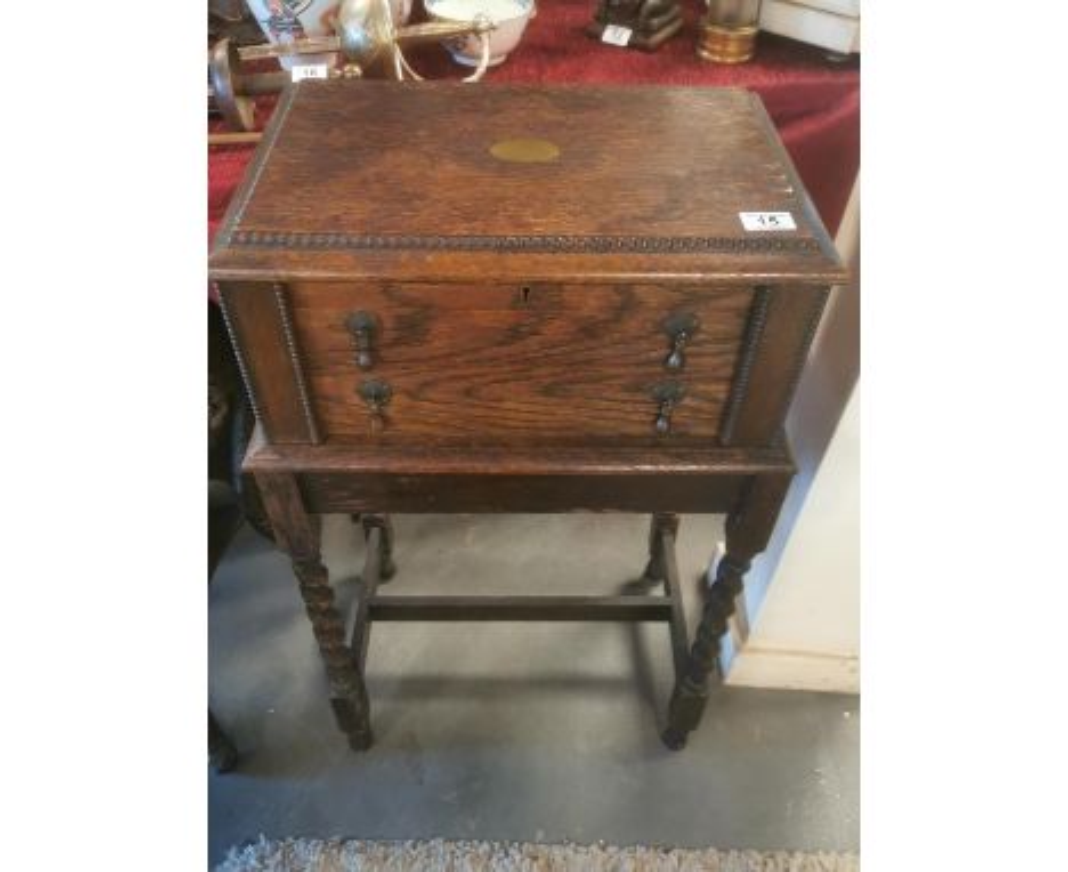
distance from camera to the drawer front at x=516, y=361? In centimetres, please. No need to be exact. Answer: 88 cm
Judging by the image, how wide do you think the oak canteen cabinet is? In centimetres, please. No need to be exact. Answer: 49 cm
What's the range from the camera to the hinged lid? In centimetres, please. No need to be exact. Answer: 88 cm
